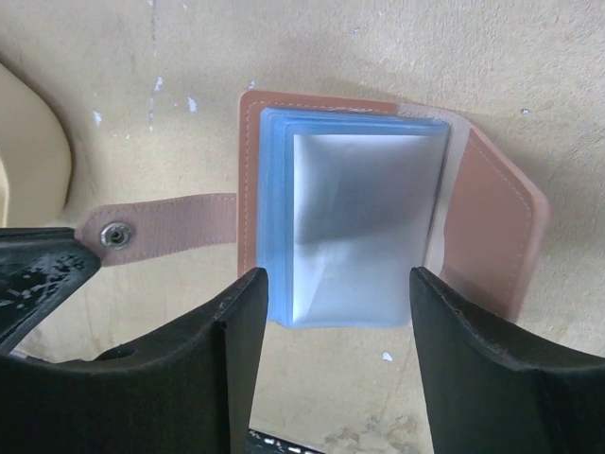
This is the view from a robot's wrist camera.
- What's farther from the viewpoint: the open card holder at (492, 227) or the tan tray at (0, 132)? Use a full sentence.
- Comparing the open card holder at (492, 227) with the tan tray at (0, 132), the object at greater depth is the tan tray.
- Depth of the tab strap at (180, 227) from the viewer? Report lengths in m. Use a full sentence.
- The distance between the lens and the tab strap at (180, 227) is 0.157 metres.
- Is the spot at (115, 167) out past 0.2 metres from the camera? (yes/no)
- yes
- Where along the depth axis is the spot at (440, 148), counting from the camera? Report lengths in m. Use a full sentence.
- Looking through the camera, the spot at (440, 148) is about 0.151 metres away.
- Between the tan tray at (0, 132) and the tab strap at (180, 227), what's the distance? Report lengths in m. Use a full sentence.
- Between the tan tray at (0, 132) and the tab strap at (180, 227), the distance is 0.138 metres.
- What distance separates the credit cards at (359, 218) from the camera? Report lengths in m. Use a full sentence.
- As far as I can tell, the credit cards at (359, 218) are 0.160 metres from the camera.
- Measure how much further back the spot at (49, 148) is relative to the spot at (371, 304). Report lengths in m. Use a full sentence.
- Compared with the spot at (371, 304), the spot at (49, 148) is farther from the lens by 0.072 metres.
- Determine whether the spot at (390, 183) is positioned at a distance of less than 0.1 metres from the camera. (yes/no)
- no
